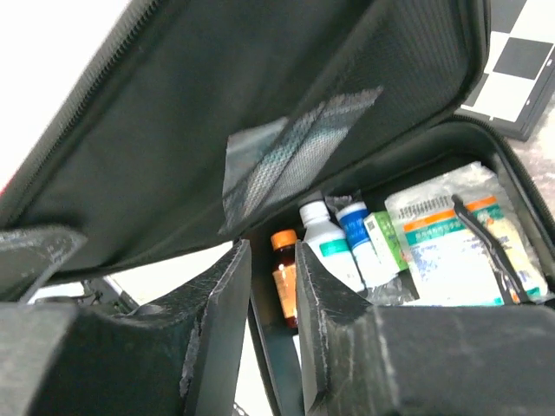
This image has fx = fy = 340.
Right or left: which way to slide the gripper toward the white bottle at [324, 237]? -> right
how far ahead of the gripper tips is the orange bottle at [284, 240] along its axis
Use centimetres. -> 13 centimetres
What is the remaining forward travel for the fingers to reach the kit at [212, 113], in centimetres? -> 3 centimetres
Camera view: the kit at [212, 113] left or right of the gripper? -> left
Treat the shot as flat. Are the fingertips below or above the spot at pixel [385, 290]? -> above
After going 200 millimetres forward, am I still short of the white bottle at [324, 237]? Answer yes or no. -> no
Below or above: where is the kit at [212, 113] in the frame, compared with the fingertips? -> above
